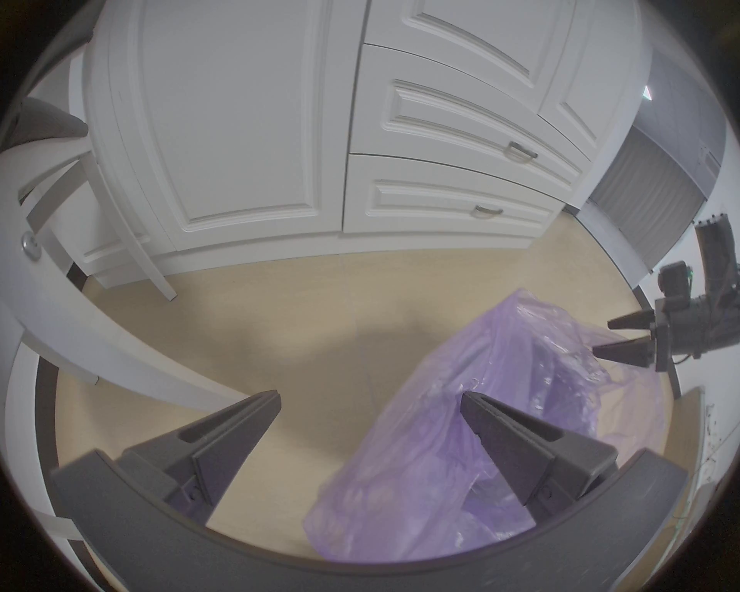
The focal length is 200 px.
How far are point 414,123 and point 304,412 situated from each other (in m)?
0.538

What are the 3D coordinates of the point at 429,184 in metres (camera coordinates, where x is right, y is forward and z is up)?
(0.131, 0.394, 0.246)

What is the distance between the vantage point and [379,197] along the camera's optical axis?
0.397m

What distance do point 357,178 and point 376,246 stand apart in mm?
210

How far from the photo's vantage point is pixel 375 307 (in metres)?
0.449

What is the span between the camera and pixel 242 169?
0.894ft

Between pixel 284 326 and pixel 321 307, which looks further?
pixel 321 307

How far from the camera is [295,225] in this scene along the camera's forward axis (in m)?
0.404

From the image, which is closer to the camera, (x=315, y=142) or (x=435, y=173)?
(x=315, y=142)

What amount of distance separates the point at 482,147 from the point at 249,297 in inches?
23.95

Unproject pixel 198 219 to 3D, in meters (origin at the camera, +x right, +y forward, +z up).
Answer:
(-0.354, 0.317, 0.159)

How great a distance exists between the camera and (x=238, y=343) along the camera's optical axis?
353mm

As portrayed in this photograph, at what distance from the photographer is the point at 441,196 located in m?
0.423

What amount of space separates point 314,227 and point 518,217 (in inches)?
24.76

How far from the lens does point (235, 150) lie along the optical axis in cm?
24.2

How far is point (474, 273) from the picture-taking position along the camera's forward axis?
22.43 inches

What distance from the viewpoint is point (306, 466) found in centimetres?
25.5

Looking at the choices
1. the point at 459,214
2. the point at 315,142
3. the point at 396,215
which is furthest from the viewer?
the point at 459,214

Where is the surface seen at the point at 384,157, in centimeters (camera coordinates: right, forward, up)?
(2.8, 32.4, 25.8)

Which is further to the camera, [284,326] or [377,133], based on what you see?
[284,326]

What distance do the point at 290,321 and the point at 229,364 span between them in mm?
151

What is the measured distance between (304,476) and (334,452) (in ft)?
0.214

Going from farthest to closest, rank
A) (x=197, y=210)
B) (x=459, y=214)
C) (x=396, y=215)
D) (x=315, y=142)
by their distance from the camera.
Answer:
(x=459, y=214), (x=396, y=215), (x=197, y=210), (x=315, y=142)
